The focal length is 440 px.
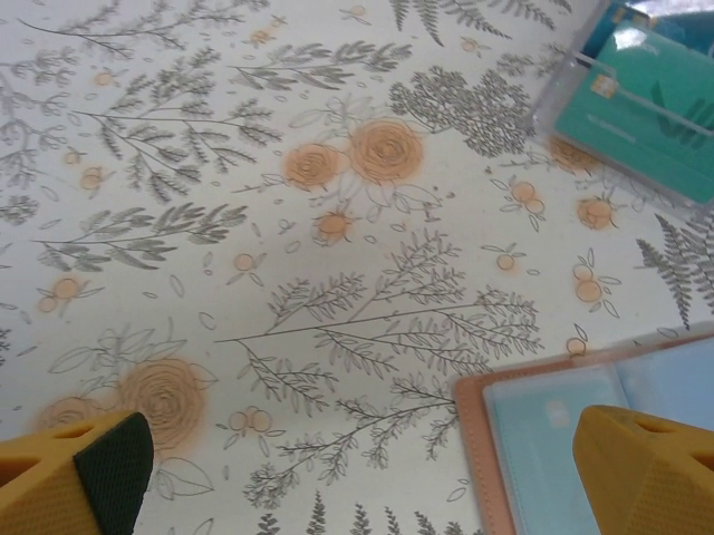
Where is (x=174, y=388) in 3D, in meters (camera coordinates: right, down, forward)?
(-0.083, 0.056, 0.204)

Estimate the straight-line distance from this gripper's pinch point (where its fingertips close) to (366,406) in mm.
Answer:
112

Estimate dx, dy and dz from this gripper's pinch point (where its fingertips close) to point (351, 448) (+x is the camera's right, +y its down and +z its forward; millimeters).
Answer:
(-2, 46, 102)

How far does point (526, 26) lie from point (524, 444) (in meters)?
0.246

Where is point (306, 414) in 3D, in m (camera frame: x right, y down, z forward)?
(-0.021, 0.067, 0.200)

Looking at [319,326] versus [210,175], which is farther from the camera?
[210,175]

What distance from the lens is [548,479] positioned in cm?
18.7

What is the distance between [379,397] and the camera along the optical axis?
203 mm

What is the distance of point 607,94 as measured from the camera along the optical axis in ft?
0.728

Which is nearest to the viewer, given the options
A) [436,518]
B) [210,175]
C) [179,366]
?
[436,518]

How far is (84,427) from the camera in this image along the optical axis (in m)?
0.083

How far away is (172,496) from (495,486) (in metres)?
0.141

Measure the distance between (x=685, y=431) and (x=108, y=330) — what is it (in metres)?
0.223

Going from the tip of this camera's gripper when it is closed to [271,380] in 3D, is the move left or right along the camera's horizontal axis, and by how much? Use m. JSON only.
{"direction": "left", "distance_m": 0.040}

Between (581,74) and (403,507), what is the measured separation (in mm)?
233

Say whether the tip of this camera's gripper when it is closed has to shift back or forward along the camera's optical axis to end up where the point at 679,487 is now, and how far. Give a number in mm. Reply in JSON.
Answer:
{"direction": "back", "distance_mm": 29}

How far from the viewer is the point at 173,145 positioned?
0.246m

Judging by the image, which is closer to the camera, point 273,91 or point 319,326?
point 319,326

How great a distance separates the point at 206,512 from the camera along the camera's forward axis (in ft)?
0.616

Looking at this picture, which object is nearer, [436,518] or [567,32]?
[436,518]

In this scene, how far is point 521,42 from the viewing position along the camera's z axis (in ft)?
0.884

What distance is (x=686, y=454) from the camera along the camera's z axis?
0.068 meters

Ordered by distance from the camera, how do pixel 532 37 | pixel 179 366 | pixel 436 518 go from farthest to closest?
1. pixel 532 37
2. pixel 179 366
3. pixel 436 518

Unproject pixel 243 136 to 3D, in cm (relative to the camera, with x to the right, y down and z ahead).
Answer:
(-6.1, -7.4, 24.7)

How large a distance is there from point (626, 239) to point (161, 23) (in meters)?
0.301

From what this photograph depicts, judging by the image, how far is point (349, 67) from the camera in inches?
10.35

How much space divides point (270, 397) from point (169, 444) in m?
0.049
